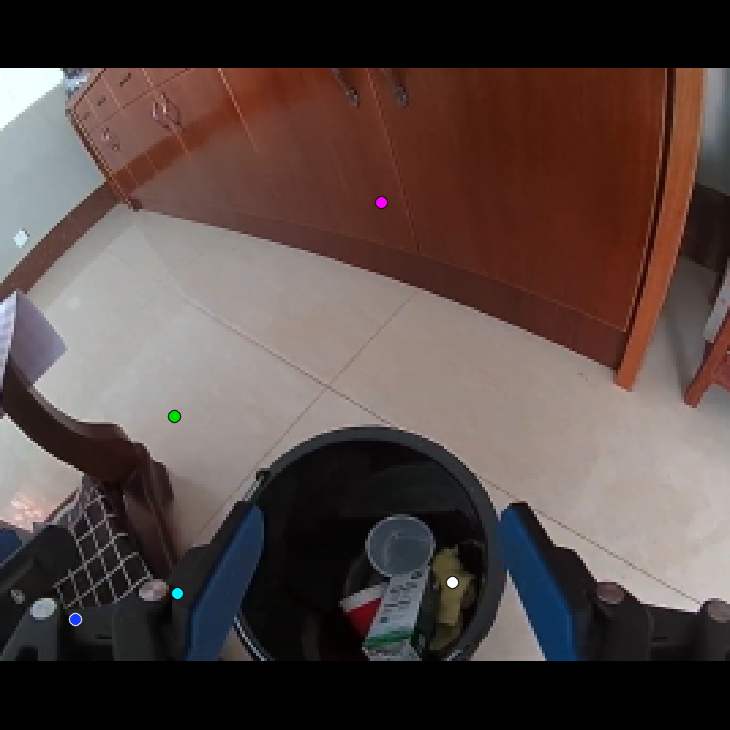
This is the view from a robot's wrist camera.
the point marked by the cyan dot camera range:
2.8 inches
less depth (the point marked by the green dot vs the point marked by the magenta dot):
The point marked by the magenta dot
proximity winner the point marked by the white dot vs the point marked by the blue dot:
The point marked by the blue dot
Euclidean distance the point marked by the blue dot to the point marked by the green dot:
33.0 inches
